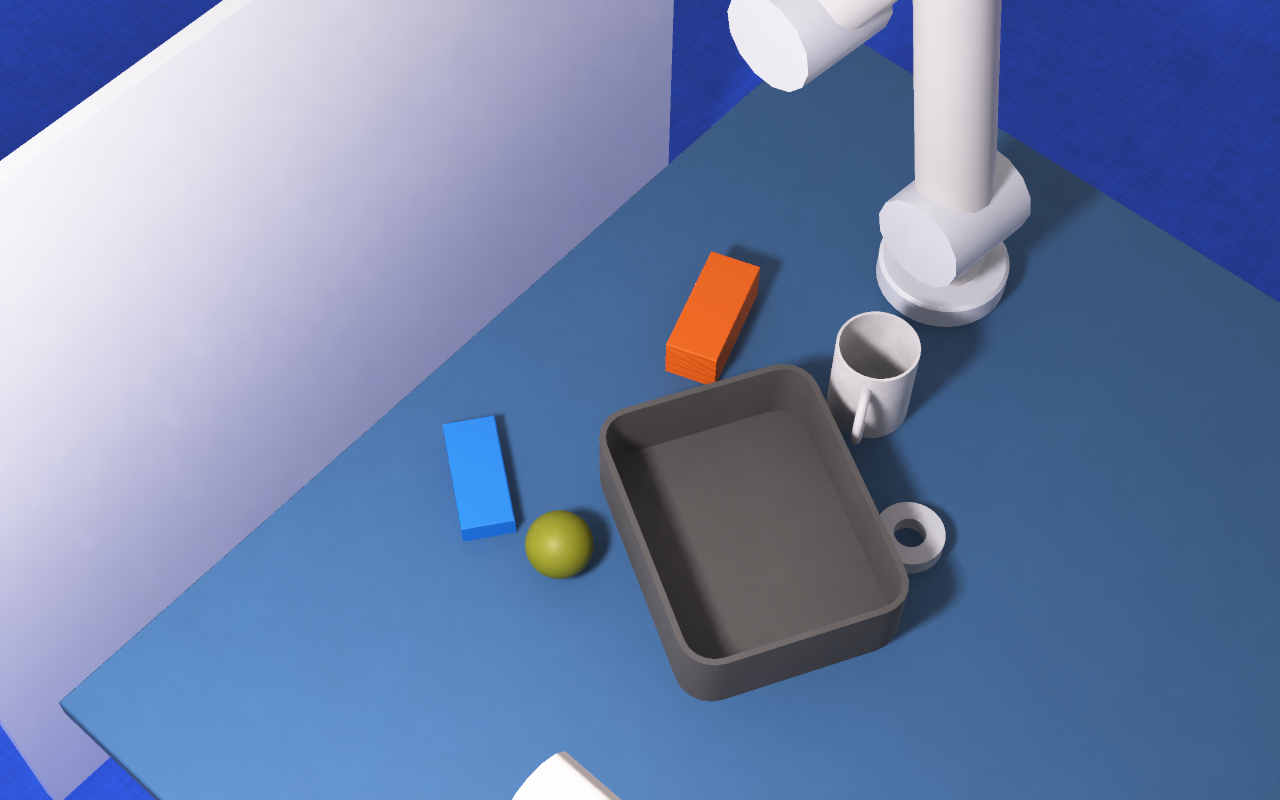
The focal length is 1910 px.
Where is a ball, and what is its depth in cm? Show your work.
Location: (559, 544)
Opposite edges: (535, 520), (583, 568)
Size in the image = √((583 − 535)² + (568 − 520)²) = 68 px
True size ≈ 6.5 cm
Distance from the camera = focal length × true size ÷ size in the image = 1910 × 6.5 ÷ 68 = 182.6 cm
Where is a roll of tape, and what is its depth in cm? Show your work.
Location: (923, 526)
Opposite edges: (903, 502), (932, 564)
Size in the image = √((932 − 903)² + (564 − 502)²) = 68 px
True size ≈ 7.0 cm
Distance from the camera = focal length × true size ÷ size in the image = 1910 × 7.0 ÷ 68 = 196.6 cm
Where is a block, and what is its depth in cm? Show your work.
Location: (479, 478)
Opposite edges: (453, 482), (505, 473)
Size in the image = √((505 − 453)² + (482 − 473)²) = 53 px
True size ≈ 5.2 cm
Distance from the camera = focal length × true size ÷ size in the image = 1910 × 5.2 ÷ 53 = 187.4 cm
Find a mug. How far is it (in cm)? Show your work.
Location: (877, 358)
Opposite edges: (859, 442), (885, 313)
Size in the image = √((885 − 859)² + (442 − 313)²) = 132 px
True size ≈ 13.7 cm
Distance from the camera = focal length × true size ÷ size in the image = 1910 × 13.7 ÷ 132 = 198.2 cm
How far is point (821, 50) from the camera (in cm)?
176.5
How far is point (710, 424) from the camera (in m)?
1.950
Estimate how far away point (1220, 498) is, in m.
1.921
